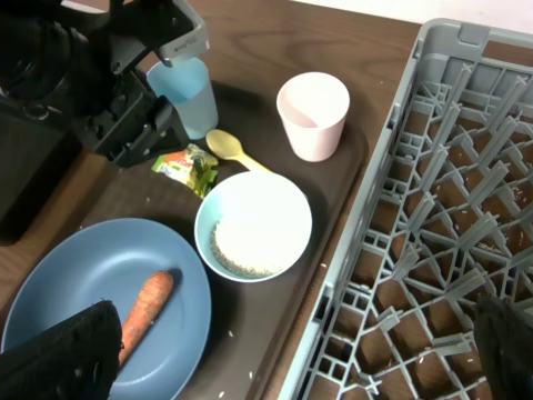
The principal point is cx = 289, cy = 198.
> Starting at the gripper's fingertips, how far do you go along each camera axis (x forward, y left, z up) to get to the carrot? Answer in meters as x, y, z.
(0.272, 0.136, -0.058)
